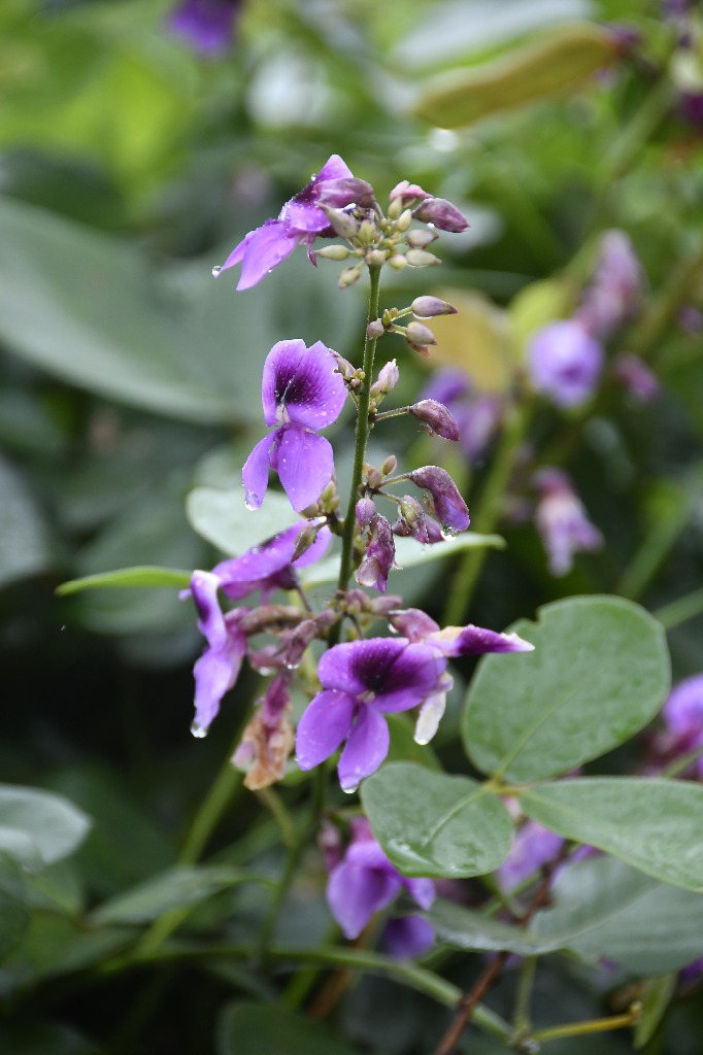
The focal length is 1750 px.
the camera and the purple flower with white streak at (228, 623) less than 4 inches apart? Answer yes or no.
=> no
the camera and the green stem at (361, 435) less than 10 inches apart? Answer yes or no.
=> yes
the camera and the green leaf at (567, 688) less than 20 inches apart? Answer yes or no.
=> yes
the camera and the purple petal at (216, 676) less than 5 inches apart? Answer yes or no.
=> no
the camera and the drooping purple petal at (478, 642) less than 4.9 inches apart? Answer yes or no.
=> no
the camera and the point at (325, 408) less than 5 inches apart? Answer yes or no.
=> no
